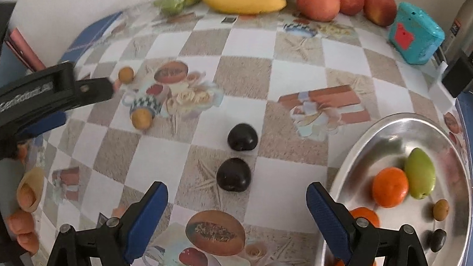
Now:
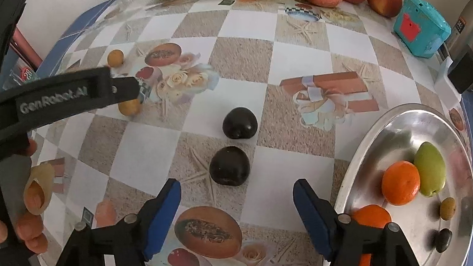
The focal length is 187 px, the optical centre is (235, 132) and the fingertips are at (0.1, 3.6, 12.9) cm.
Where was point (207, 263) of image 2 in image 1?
[214, 260]
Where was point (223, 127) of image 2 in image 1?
[228, 141]
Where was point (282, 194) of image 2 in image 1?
[281, 199]
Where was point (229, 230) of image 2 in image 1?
[234, 230]
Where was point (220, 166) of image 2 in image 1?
[226, 174]
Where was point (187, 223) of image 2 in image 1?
[197, 225]
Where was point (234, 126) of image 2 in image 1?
[237, 140]
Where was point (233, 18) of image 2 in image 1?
[235, 36]
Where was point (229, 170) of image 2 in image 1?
[234, 178]
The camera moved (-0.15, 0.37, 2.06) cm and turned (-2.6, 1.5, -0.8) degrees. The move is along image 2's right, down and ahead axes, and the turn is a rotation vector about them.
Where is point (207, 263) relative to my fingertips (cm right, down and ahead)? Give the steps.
Match in image 1: (214, 260)
Lens distortion: large, but it mostly cancels out here
Corrected for the turn = (214, 260) rotated by (2.6, -1.5, 0.8) degrees = (208, 248)
Disparity in y = 248 - 263 = -15 px
Pixels from centre = 248 - 132 = 116 px
Depth = (focal length * move down - pixels from centre * move ahead) / disparity = (187 * 0.37 - 116 * 2.06) / (-15) = (69.19 - 238.96) / (-15) = -169.77 / (-15) = 11.3 cm
Right of the camera ≈ -2.1 cm
Down from the camera ≈ 9.7 cm
Offset = (right, down, depth) - fingertips = (-2.1, 9.7, 11.3) - (0.1, 3.6, 12.9) = (-2.2, 6.1, -1.6) cm
Between the fingers? no
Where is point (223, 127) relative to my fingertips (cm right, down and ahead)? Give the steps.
Match in image 1: (228, 141)
Lens distortion: small
Corrected for the turn = (228, 141) rotated by (2.6, -1.5, 0.8) degrees = (223, 132)
Disparity in y = 132 - 127 = 5 px, too small to triangulate
Depth ≈ 14.1 cm
Right of the camera = (x - centre x) * depth / focal length = (223 - 235) * 14.1 / 187 = -0.9 cm
Down from the camera = (y - centre y) * depth / focal length = (127 - 132) * 14.1 / 187 = -0.4 cm
Offset = (right, down, depth) - fingertips = (-0.9, -0.4, 14.1) - (0.1, 3.6, 12.9) = (-1.0, -4.0, 1.2) cm
Between the fingers? no
